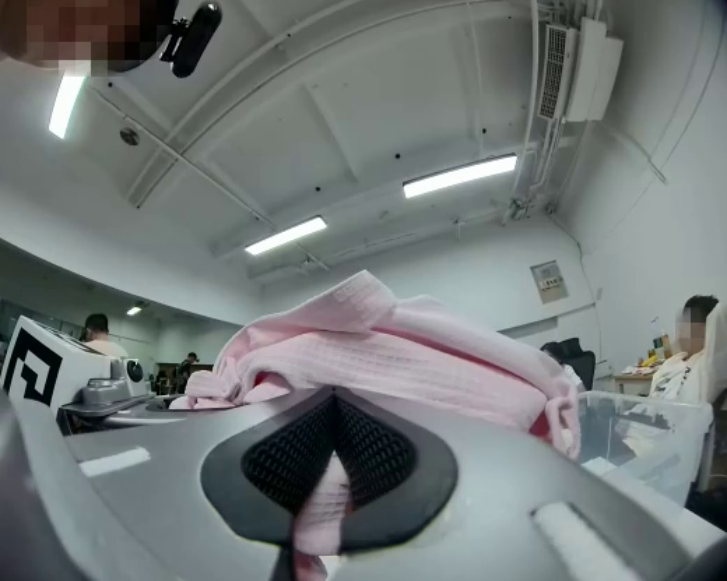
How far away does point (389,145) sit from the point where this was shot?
2.04 m
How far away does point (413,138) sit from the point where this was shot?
1.99 m
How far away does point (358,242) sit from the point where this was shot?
3.17 m
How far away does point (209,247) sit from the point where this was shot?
3.01 m
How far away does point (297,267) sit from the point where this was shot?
3.44 m
